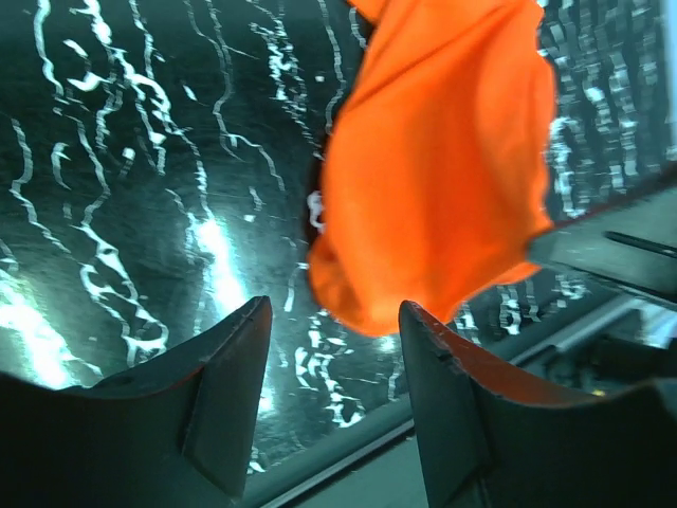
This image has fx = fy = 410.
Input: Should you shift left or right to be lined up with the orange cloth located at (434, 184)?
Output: Right
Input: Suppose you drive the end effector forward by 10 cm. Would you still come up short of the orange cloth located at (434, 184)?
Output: Yep
